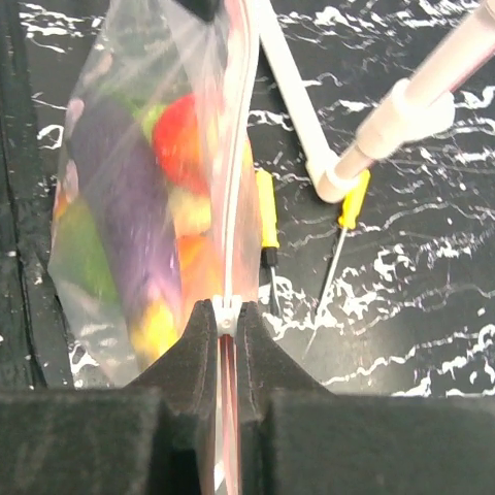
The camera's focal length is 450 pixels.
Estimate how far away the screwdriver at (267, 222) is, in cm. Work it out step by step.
Real size ≈ 14.7 cm
Edges: (264, 170), (274, 314)
Apparent size = √((274 − 264)² + (314 − 170)²) = 144 px
Depth = focal length × real size / apparent size = 450 × 14.7 / 144 = 45.9 cm
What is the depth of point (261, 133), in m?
0.486
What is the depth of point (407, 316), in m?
0.454
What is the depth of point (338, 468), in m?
0.030
